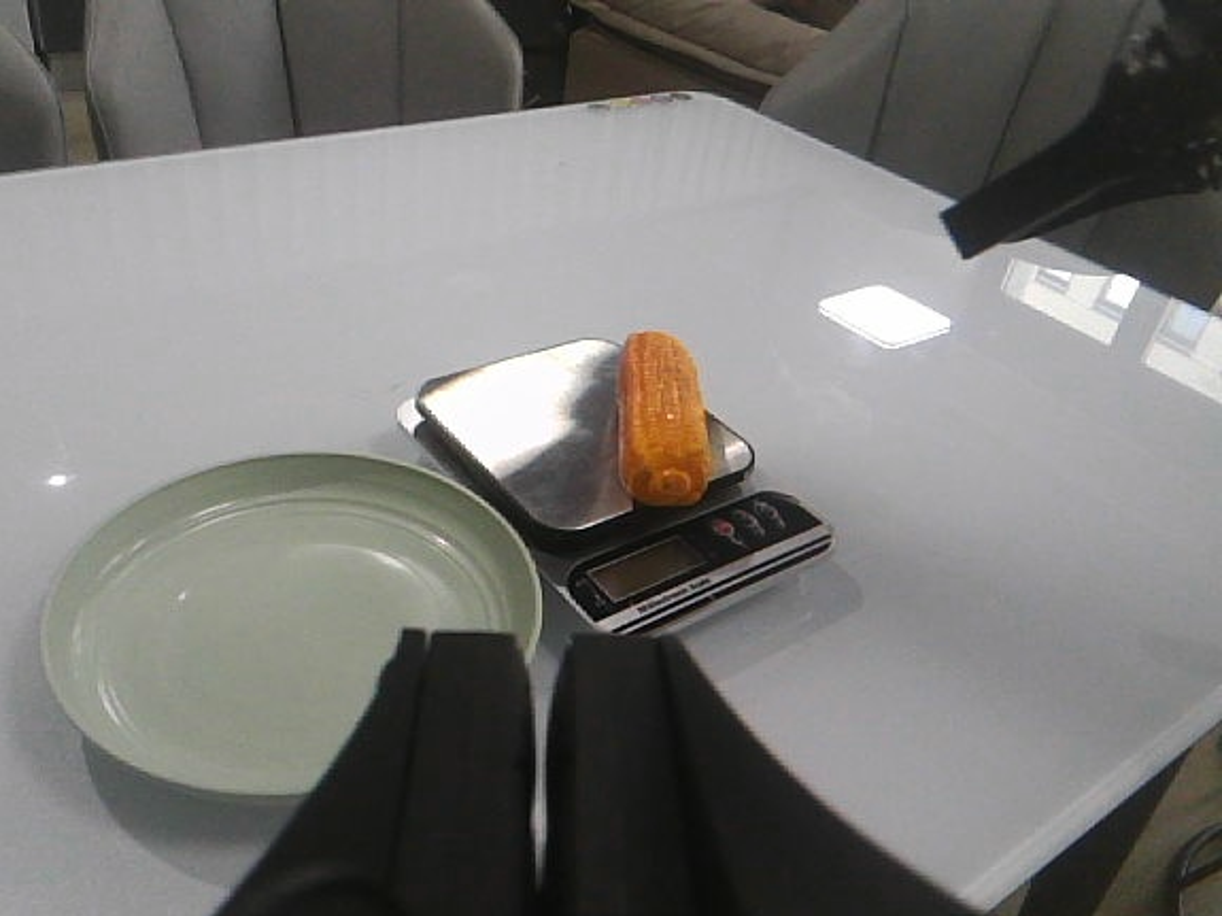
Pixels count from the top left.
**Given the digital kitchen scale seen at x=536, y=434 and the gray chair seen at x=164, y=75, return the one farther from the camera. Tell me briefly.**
The gray chair, I'd say.

